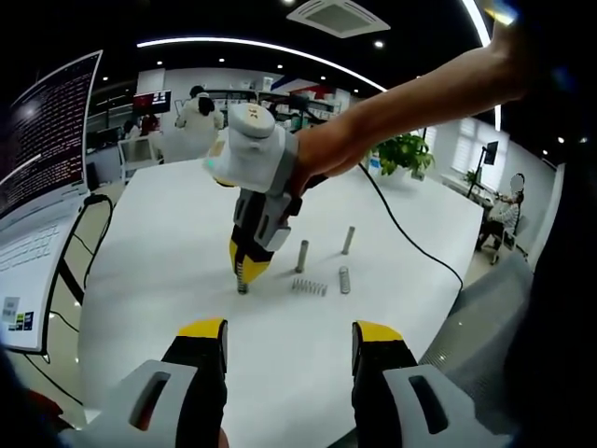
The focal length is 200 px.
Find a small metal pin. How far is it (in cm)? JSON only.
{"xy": [351, 229], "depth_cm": 35.3}
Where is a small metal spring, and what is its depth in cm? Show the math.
Pixel: (301, 285)
Opposite edges: (293, 283), (327, 290)
Apparent size = √((327 − 293)² + (290 − 283)²) = 35 px
Actual size ≈ 5.3 cm
Depth = focal length × actual size / apparent size = 200 × 5.3 / 35 = 30.3 cm
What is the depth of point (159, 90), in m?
3.467
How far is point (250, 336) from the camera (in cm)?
21.3
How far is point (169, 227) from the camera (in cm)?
38.1
